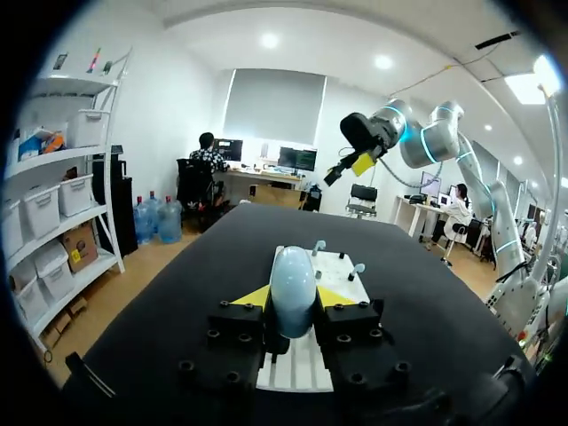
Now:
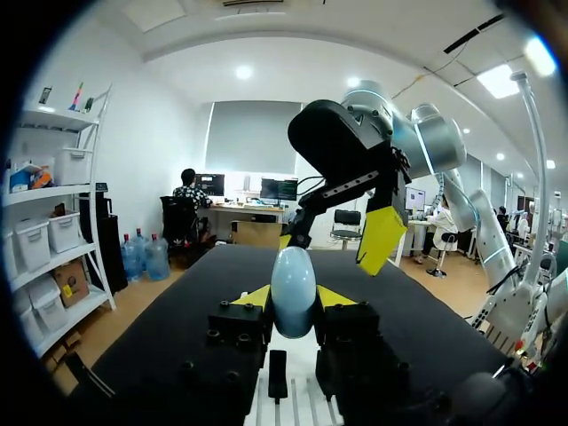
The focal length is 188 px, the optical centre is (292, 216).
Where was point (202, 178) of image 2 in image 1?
[220, 143]
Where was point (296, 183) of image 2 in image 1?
[315, 154]
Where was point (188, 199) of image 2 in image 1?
[205, 162]
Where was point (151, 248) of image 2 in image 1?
[164, 210]
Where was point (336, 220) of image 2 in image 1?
[353, 194]
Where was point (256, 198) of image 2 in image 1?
[274, 165]
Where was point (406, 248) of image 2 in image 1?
[417, 232]
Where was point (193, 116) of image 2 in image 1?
[213, 82]
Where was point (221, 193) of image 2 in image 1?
[238, 159]
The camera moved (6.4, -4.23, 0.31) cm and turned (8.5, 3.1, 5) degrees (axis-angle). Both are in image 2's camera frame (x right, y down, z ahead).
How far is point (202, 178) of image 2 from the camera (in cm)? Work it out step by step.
In image 1: (220, 143)
Lens distortion: too large to triangulate
Estimated depth ≈ 260.7 cm
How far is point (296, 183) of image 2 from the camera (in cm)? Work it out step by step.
In image 1: (315, 154)
Lens distortion: small
Corrected for the turn = (315, 154) rotated by (-8.5, -3.1, -5) degrees = (300, 183)
Parallax in x = 300 - 296 = 4 px, too small to triangulate
Estimated depth ≈ 275.6 cm
